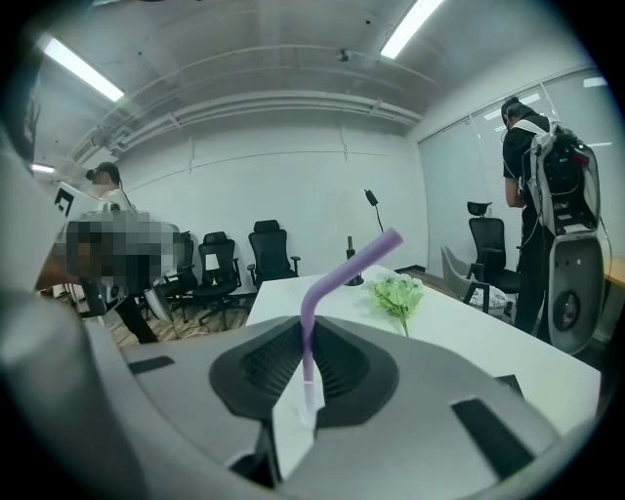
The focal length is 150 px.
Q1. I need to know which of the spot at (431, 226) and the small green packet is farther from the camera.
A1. No small green packet in this image

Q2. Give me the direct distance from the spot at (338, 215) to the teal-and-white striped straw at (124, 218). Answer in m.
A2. Not in the image

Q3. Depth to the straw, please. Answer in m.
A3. 0.08 m

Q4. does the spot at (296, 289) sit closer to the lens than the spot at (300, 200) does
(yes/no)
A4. Yes

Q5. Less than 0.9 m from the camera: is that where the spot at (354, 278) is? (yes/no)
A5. Yes

